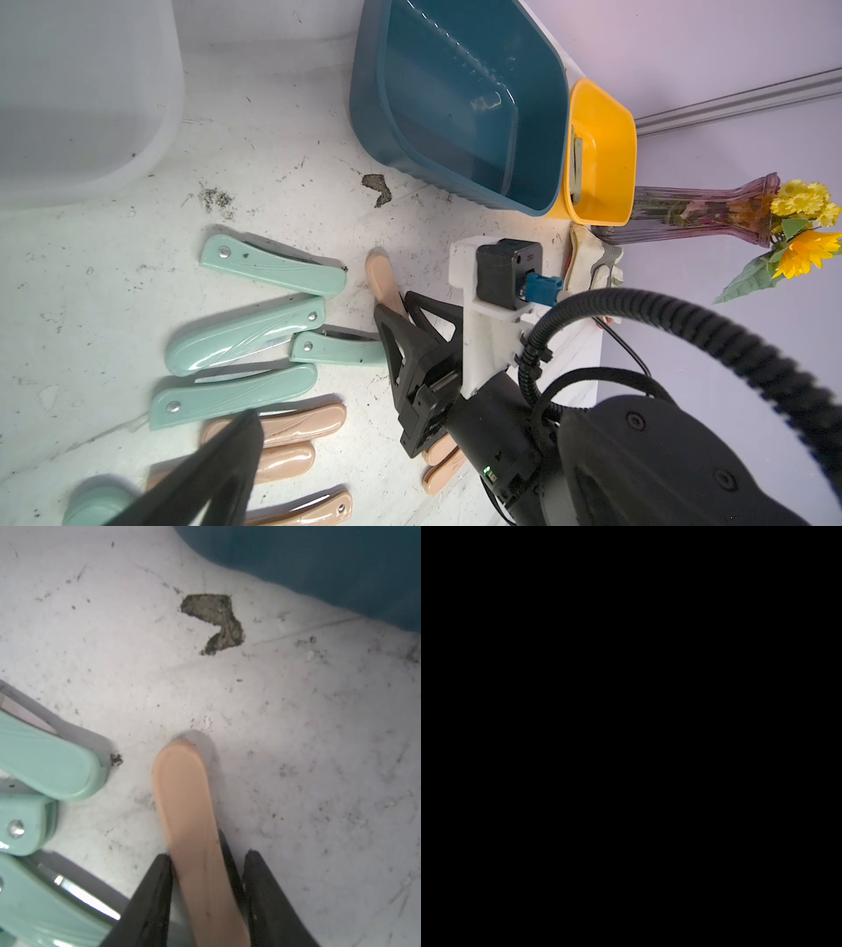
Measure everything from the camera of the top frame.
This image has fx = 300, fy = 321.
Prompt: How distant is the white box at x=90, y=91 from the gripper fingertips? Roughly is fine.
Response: 0.22m

